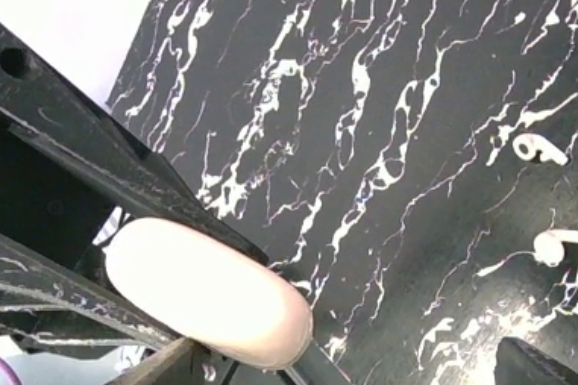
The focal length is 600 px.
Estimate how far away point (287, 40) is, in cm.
48.5
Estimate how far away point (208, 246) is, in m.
0.143
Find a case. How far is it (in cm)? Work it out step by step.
Location: (210, 293)
Opposite edges: (109, 243), (309, 342)
Size in pixels = sqrt((309 - 109)**2 + (342 - 243)**2) = 223 px
Real size ~ 5.4 cm
Depth = focal length * real size / size in pixels = 600 * 5.4 / 223 = 14.5 cm
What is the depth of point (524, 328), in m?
0.343
